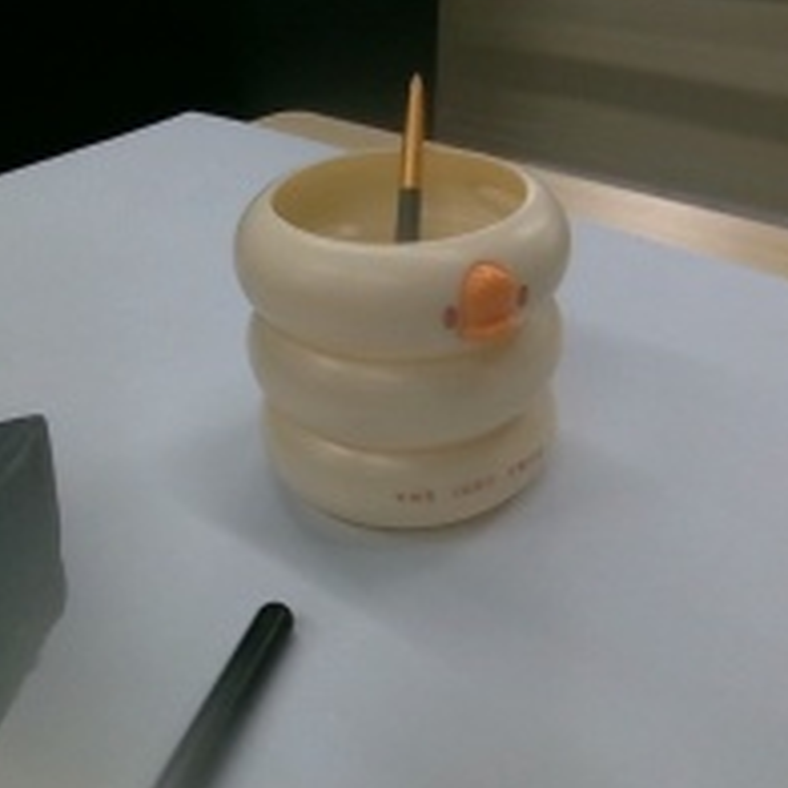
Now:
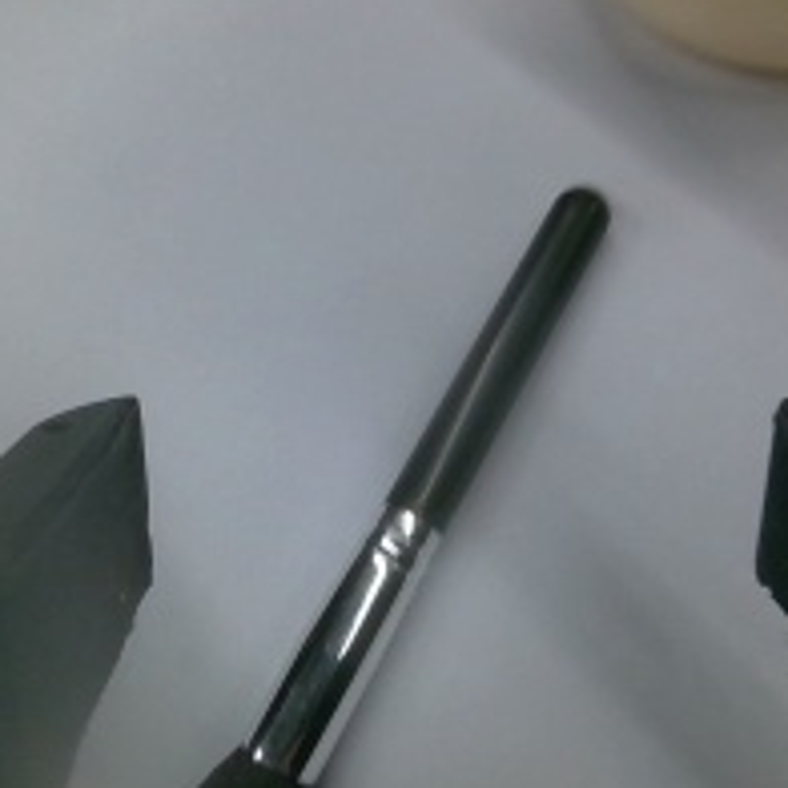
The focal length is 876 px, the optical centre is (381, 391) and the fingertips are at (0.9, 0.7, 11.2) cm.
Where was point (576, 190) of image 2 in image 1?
[271, 604]
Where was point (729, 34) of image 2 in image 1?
[362, 507]
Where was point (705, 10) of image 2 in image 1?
[350, 495]
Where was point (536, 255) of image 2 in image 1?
[241, 644]
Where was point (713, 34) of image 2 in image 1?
[354, 508]
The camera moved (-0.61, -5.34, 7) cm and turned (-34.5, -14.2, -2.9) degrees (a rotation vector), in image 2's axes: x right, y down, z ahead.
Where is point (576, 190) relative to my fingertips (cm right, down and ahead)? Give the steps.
Same point in image 1: (271, 604)
Lens distortion: small
Corrected for the turn = (271, 604) rotated by (34.5, 14.2, 2.9) degrees = (499, 55)
Shift in y = 55 - 190 = -135 px
Pixels from centre = 55 - 391 = -336 px
Depth = (focal length · move down - pixels from centre · move ahead) / shift = (876 · (-5.34) - (-336) · 7) / (-135) = (-4677.84 - (-2352)) / (-135) = -2325.84 / (-135) = 17.2 cm
Right of the camera = (x - centre x) · depth / focal length = (576 - 381) · 17.2 / 876 = 3.8 cm
Down from the camera = (y - centre y) · depth / focal length = (190 - 391) · 17.2 / 876 = -3.9 cm
Offset = (right, down, depth) - fingertips = (3.8, -3.9, 17.2) - (0.9, 0.7, 11.2) = (2.9, -4.6, 6.0) cm
Is that point where the fingertips would close? no
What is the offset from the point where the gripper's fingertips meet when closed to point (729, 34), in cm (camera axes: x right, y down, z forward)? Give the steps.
Same point in image 1: (362, 507)
Lens distortion: small
Corrected for the turn = (362, 507) rotated by (34.5, 14.2, 2.9) degrees = (609, -57)
Shift in x = 609 - 729 = -120 px
Pixels from centre = 609 - 381 = 228 px
Depth = (focal length · move right - pixels from centre · move ahead) / shift = (876 · (-0.61) - 228 · 7) / (-120) = (-534.36 - 1596) / (-120) = -2130.36 / (-120) = 17.8 cm
Right of the camera = (x - centre x) · depth / focal length = (729 - 381) · 17.8 / 876 = 7.1 cm
Down from the camera = (y - centre y) · depth / focal length = (34 - 391) · 17.8 / 876 = -7.3 cm
Offset = (right, down, depth) - fingertips = (7.1, -7.3, 17.8) - (0.9, 0.7, 11.2) = (6.2, -8.0, 6.6) cm
Is that point where the fingertips would close? no
